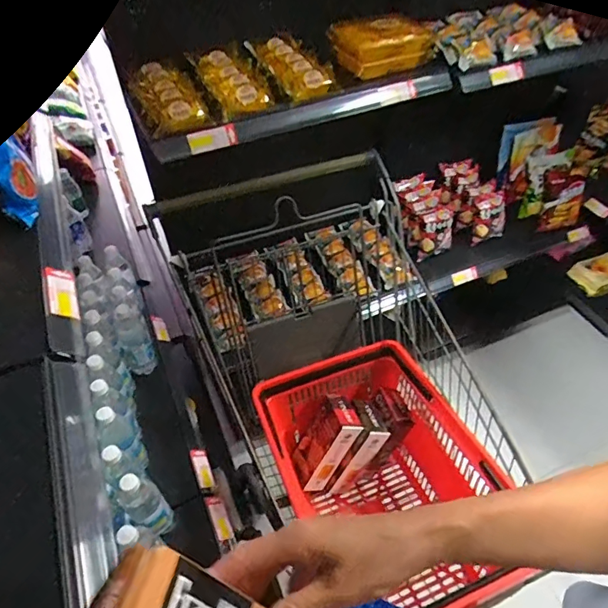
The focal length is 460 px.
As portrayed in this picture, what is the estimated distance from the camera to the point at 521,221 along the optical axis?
1391mm

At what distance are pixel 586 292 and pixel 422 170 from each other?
730mm

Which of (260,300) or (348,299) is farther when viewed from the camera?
(260,300)

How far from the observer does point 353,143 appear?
1.048 m

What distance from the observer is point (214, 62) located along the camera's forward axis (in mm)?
894

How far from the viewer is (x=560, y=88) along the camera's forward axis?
1.014 m

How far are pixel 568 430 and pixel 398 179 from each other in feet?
4.201

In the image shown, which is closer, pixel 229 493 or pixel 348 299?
pixel 348 299

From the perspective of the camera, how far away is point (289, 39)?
0.938 m

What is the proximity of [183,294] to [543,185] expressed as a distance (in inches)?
41.97

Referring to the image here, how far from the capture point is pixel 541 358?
1.703 metres

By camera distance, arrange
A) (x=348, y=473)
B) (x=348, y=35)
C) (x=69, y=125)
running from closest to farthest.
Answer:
(x=348, y=35), (x=348, y=473), (x=69, y=125)

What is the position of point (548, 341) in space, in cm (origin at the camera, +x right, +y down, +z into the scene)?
(88.9, 13.8, 166.7)

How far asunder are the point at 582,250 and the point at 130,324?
1404mm

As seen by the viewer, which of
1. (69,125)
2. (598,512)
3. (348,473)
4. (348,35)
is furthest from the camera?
(69,125)

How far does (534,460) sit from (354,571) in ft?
6.123

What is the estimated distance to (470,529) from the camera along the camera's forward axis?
1.089 feet

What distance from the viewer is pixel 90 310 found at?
3.337 ft

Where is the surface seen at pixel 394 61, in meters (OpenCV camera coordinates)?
(0.174, -0.464, 0.876)

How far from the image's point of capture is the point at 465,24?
93.9 cm

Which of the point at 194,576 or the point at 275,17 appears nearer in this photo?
the point at 194,576

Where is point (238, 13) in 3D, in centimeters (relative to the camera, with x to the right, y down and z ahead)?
(-13.0, -57.8, 91.0)

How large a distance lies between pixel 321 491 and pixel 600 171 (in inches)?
48.28
